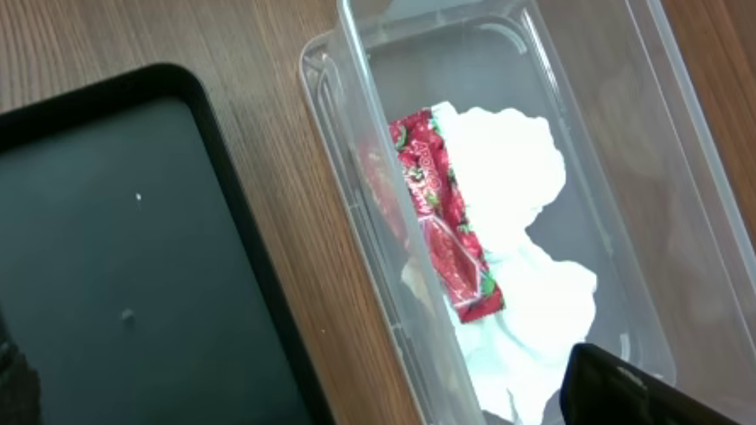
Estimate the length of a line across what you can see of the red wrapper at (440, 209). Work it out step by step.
Real span ≈ 13.5 cm
Edges: (406, 118), (481, 316)
Span in pixels = sqrt((481 - 406)^2 + (316 - 118)^2) = 212 px
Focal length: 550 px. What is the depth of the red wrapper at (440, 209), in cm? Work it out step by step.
Distance from the camera = focal length * real span / span in pixels = 550 * 13.5 / 212 = 35.0 cm
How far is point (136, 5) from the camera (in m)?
0.373
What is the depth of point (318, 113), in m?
0.384
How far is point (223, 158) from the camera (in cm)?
36.0
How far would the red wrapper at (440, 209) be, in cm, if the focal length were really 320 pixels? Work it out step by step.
Distance from the camera = focal length * real span / span in pixels = 320 * 13.5 / 212 = 20.4 cm
